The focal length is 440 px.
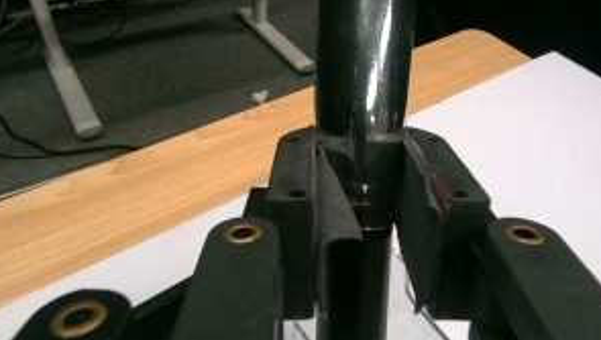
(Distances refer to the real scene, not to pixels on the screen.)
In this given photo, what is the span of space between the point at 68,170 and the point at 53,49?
0.441 m

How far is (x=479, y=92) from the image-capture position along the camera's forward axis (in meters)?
0.420

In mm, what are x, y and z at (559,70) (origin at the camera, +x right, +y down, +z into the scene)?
(276, -106, 455)

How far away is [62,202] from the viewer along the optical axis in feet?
1.077

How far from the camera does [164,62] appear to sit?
1.562 m

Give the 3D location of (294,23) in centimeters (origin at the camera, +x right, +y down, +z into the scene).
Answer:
(-2.4, -61.3, 181.7)

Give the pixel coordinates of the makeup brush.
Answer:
(363, 104)

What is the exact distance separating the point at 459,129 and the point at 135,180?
0.895 ft

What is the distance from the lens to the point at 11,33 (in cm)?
162.4

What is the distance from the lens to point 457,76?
471mm

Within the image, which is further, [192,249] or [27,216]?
[27,216]

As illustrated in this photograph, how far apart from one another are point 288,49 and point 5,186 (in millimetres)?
977

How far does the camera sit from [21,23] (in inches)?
64.99

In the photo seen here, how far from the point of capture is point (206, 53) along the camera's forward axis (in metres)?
1.614

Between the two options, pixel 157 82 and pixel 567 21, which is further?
pixel 157 82

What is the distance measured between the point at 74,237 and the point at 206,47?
1.436 meters

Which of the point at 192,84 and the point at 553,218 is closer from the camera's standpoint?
the point at 553,218

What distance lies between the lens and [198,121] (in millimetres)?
1371
